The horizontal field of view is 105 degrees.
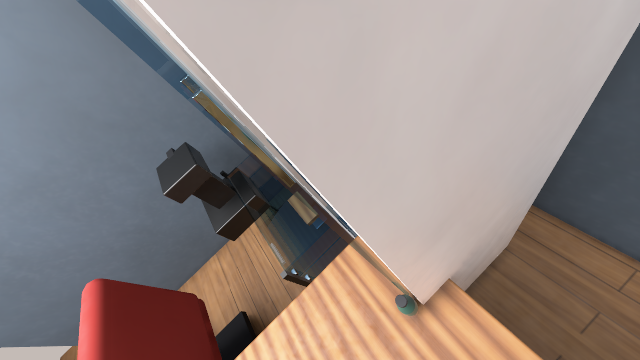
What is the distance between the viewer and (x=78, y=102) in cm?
109.6

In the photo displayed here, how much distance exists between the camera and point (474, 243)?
58.6 cm

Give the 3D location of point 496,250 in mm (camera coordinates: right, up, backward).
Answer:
(742, -296, -1032)

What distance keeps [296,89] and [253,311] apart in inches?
73.37

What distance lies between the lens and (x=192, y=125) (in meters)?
1.42

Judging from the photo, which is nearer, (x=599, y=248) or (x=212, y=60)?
(x=212, y=60)

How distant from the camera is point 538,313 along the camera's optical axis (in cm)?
108.3

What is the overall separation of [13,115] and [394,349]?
5.410 feet

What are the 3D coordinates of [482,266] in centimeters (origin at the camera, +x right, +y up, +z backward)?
(70.0, -37.3, -105.8)

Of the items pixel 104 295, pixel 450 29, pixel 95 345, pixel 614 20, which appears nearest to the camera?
pixel 450 29

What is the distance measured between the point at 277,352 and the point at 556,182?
1.29 m

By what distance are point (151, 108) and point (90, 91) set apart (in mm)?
231

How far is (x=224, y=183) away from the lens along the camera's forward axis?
1.34 metres

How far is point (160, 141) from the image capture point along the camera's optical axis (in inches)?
53.88

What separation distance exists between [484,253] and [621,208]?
0.59 meters

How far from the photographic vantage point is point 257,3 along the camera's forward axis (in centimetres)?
7.6

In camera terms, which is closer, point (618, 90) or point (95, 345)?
point (618, 90)

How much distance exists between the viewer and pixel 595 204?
98.9 centimetres

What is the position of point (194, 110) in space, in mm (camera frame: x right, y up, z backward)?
(-707, 392, -1384)

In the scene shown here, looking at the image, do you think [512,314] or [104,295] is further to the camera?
[512,314]

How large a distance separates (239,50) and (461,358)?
2.461 feet

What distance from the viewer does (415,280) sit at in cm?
42.7

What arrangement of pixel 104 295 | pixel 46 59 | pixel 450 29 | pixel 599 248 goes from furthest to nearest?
1. pixel 599 248
2. pixel 46 59
3. pixel 104 295
4. pixel 450 29
